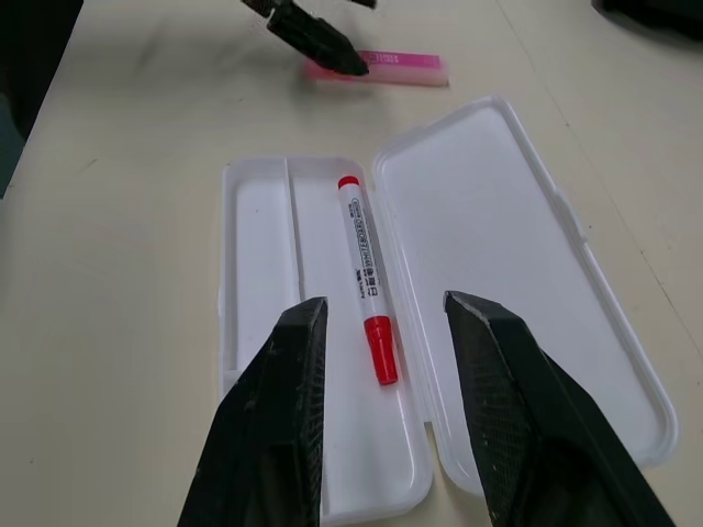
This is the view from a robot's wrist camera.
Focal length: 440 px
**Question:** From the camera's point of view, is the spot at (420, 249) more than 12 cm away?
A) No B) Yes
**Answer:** B

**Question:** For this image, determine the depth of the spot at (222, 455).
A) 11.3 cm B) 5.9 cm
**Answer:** B

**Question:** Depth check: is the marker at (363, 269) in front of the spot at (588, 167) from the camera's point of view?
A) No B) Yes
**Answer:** B

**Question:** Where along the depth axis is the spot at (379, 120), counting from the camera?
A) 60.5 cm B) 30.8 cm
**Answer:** B

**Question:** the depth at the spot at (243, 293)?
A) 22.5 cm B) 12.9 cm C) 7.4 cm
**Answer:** A

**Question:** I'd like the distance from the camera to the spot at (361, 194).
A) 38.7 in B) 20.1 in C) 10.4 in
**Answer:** C

